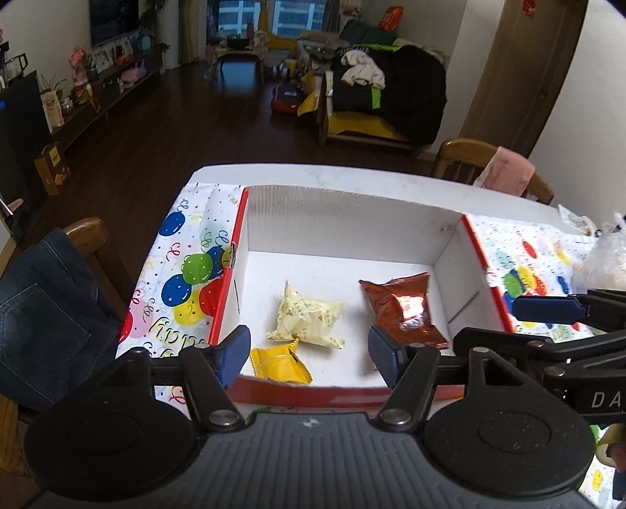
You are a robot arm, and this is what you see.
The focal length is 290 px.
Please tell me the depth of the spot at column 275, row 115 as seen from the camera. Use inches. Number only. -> 91.2
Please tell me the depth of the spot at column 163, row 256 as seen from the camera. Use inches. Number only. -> 14.6
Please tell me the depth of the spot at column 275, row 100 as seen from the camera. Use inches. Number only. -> 91.6
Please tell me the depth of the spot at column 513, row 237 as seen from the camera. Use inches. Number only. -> 19.7
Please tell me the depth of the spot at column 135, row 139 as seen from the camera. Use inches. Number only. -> 75.9
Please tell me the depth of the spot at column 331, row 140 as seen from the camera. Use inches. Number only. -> 82.0
